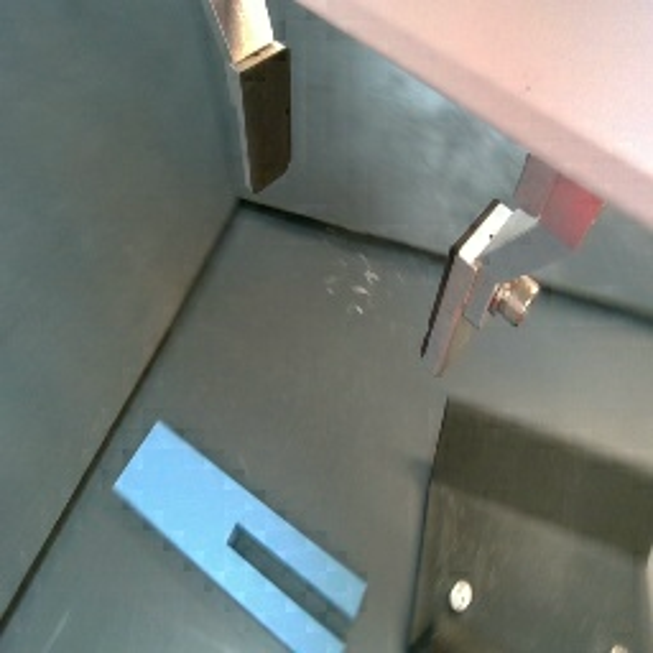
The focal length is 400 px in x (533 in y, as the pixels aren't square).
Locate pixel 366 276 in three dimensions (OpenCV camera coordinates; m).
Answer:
(0.039, -0.033, 0.335)

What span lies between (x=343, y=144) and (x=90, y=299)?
218 millimetres

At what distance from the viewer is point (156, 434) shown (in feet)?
0.831

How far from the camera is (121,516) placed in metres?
0.245

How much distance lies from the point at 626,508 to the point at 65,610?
12.37 inches

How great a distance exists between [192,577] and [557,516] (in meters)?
0.212

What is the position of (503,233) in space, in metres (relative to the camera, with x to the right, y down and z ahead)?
(0.048, -0.019, 0.104)

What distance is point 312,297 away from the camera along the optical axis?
325 mm

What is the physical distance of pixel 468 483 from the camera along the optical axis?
0.239m

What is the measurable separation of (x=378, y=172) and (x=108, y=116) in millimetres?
212

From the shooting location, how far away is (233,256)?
348mm

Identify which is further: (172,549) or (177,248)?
(177,248)

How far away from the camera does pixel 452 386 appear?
28.4 cm

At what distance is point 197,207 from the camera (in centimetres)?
33.8

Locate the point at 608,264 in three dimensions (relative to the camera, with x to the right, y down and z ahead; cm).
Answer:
(22.2, -3.8, 30.4)

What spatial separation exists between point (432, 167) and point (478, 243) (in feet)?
0.778

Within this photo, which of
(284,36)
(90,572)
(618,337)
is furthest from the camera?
(284,36)

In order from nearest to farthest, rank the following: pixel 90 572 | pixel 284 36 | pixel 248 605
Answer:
pixel 248 605 → pixel 90 572 → pixel 284 36

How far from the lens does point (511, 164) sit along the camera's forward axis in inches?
12.35

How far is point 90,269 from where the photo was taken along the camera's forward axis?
269 mm

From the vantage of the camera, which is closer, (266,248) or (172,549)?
(172,549)

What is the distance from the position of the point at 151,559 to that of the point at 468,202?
0.976 ft

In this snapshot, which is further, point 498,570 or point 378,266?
point 378,266
